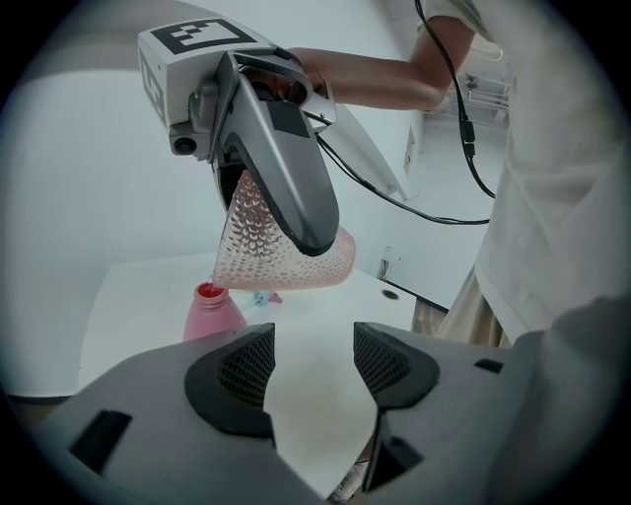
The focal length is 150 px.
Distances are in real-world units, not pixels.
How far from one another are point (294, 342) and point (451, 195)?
290.1cm

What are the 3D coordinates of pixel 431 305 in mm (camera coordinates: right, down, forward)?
(1945, 923, 2103)

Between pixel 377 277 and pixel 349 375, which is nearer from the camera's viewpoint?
pixel 349 375

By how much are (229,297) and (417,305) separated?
2790 mm

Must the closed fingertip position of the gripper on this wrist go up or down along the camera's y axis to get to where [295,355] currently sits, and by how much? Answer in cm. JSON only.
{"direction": "down", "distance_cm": 11.9}

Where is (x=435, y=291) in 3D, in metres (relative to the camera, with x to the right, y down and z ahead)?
(1.972, 0.672, 2.071)

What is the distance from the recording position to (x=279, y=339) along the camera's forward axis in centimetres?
23.7

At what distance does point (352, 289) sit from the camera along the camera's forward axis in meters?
0.485

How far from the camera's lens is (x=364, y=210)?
1415 mm

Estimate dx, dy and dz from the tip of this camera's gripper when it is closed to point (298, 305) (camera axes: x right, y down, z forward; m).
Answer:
(-0.055, 0.076, 0.232)

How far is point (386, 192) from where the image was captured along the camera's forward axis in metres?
1.790

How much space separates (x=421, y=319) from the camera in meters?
1.783

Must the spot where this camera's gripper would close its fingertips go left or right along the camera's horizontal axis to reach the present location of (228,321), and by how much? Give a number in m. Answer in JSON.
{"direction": "left", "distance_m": 0.081}

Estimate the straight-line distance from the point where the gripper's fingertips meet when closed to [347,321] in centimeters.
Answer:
25.2

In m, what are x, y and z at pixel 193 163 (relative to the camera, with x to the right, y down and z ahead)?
(-0.406, -0.290, 0.359)

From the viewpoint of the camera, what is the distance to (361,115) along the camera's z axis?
0.649m

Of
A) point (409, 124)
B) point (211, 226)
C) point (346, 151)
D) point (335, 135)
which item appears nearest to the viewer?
point (211, 226)

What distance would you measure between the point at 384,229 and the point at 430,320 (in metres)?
1.549

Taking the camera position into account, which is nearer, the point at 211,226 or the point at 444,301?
the point at 211,226

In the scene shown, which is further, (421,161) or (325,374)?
(421,161)

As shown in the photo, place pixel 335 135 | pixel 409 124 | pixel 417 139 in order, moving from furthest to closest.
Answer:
pixel 417 139 > pixel 409 124 > pixel 335 135

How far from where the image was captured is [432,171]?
195.0 cm

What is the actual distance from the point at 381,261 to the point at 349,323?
2.416 meters

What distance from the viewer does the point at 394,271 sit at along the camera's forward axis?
8.020 feet

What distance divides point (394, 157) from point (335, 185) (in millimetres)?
814

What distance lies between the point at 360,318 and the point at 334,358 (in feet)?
0.477

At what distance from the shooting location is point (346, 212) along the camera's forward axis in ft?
3.850
